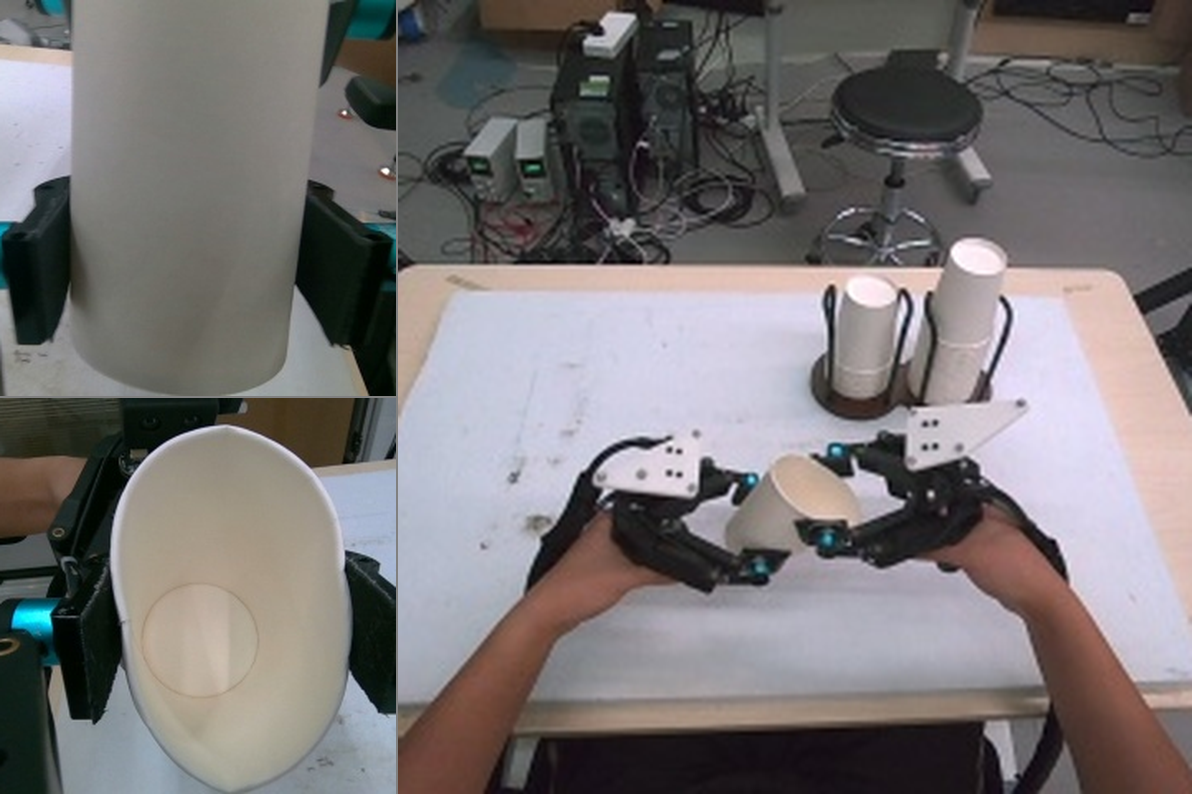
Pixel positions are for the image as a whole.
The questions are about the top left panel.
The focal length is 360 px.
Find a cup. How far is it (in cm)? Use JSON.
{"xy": [193, 190], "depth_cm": 7.0}
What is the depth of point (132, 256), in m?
0.075
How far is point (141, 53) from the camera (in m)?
0.066
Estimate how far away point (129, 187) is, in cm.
7.2
